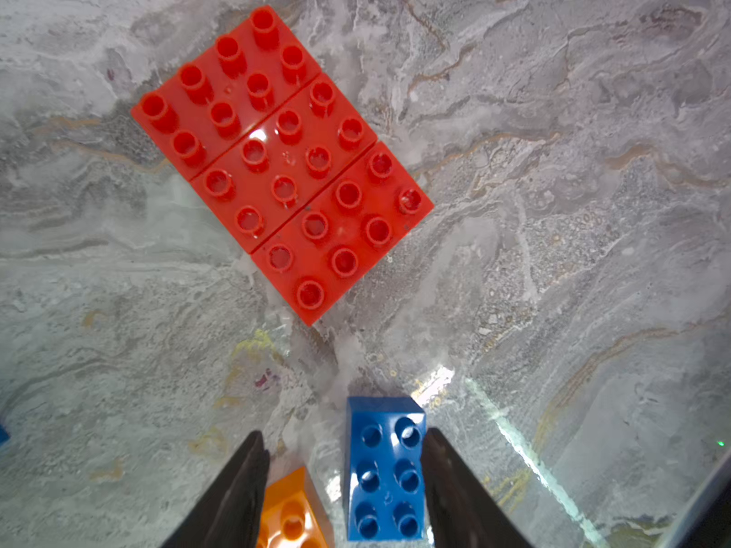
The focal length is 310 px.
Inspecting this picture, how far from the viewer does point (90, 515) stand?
125mm

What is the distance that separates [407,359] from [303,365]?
0.166 feet

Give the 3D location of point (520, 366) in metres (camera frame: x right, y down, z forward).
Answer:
(0.077, 0.044, 0.162)

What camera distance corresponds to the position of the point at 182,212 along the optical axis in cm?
13.8

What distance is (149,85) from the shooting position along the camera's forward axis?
0.139 m

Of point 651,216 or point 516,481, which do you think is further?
point 651,216

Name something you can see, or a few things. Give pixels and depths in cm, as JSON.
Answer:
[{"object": "marble table", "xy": [575, 238], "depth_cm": 17.1}, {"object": "blue brick", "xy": [384, 470], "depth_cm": 13.0}, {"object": "orange brick", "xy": [291, 512], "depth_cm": 12.3}]

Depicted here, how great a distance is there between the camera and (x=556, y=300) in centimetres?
16.7

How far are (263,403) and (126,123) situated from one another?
139mm

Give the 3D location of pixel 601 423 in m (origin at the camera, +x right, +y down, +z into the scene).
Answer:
(0.120, 0.072, 0.167)

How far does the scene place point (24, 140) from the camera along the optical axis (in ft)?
0.421

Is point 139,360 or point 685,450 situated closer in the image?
point 139,360

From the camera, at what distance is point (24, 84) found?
0.425ft

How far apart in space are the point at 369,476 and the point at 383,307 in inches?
2.68

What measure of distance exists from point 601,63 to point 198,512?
0.259m

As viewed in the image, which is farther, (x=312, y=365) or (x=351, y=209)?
(x=312, y=365)

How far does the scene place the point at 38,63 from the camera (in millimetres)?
131

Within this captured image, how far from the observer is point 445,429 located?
0.154 metres
